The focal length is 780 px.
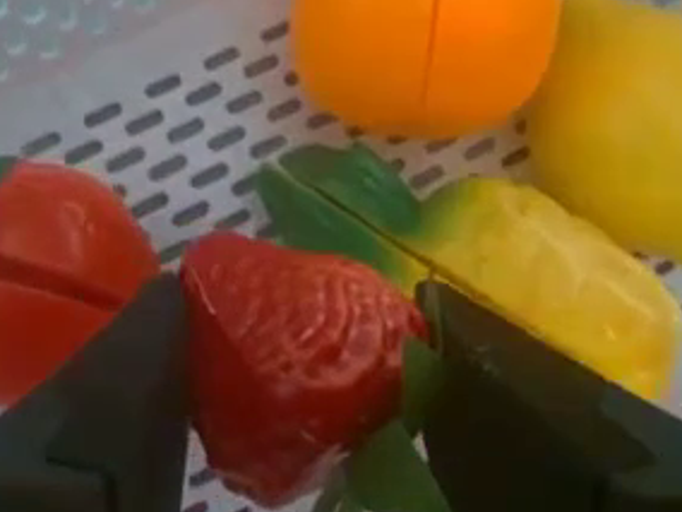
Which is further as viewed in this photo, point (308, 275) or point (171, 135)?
point (171, 135)

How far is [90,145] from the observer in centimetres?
16.2

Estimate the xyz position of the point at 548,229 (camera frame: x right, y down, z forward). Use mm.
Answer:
(36, -5, 145)

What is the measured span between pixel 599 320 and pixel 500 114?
0.041 m

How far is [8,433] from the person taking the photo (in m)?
0.062

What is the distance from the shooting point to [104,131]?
0.161 metres

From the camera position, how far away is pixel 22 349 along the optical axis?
12.4 centimetres

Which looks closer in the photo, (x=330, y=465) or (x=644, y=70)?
(x=330, y=465)

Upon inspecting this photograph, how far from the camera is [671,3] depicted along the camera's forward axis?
0.171 metres

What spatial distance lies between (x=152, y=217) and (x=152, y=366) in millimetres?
93

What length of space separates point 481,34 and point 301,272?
63 millimetres

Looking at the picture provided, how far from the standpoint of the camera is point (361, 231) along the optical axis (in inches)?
5.64

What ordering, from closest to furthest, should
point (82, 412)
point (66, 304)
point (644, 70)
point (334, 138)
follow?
1. point (82, 412)
2. point (66, 304)
3. point (644, 70)
4. point (334, 138)

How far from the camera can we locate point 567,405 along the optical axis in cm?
7.2

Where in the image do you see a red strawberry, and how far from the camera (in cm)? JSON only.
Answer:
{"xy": [284, 354], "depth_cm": 8.8}

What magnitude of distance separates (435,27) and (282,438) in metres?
0.077

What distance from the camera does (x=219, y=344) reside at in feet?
0.296

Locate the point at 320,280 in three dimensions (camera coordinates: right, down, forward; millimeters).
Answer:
(-3, 3, 95)

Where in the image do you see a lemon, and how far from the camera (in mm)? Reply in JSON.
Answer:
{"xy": [659, 126], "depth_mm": 153}
